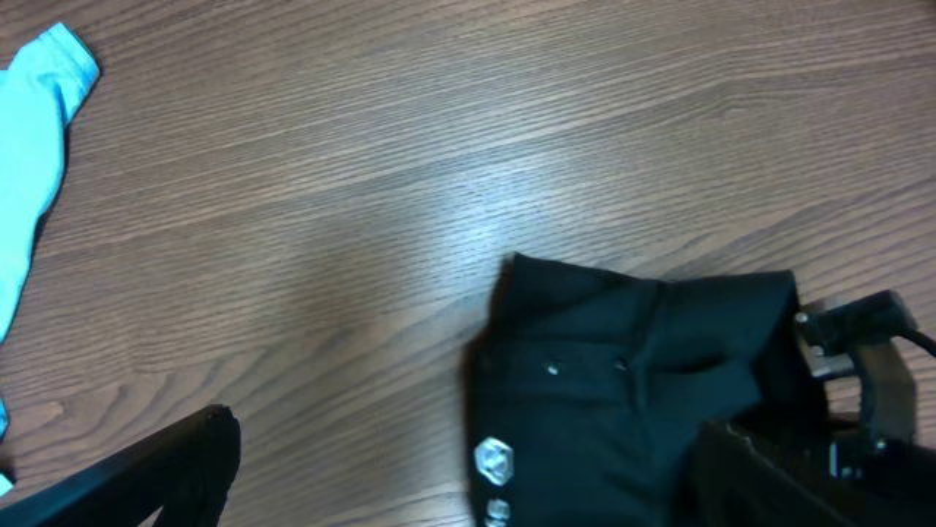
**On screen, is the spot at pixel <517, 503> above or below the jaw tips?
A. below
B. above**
A

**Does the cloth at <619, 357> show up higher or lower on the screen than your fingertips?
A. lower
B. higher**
B

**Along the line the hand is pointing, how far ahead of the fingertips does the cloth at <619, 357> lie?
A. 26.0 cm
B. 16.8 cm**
B

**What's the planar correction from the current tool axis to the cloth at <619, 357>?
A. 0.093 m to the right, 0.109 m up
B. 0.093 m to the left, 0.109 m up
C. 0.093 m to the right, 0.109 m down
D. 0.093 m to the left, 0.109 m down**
C

